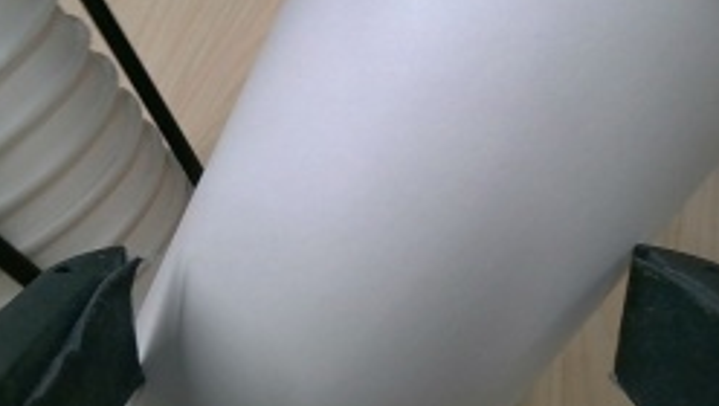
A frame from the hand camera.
I want to know how far the point at [636, 82] is from the camera. Use a full sentence.
From the look of it, the point at [636, 82] is 0.080 m from the camera.

ok so the point at [163, 134] and the point at [630, 30], which one is further away from the camera in this shot
Use a full sentence.
Seen from the camera, of the point at [163, 134] and the point at [630, 30] the further one is the point at [163, 134].

What's the depth to the point at [102, 378]? Use a full sentence.
The camera sees the point at [102, 378] at a depth of 0.080 m.

Is the point at [636, 15] less than 0.2 m out from the lens?
yep

What depth would a depth sensor at the camera report for the point at [166, 152]? Use a full sentence.
The z-distance from the camera to the point at [166, 152] is 0.214 m.

Could you work out the distance between the point at [102, 378] and the point at [163, 134]? Use a full sentence.
As the crow flies, the point at [102, 378] to the point at [163, 134] is 0.144 m.

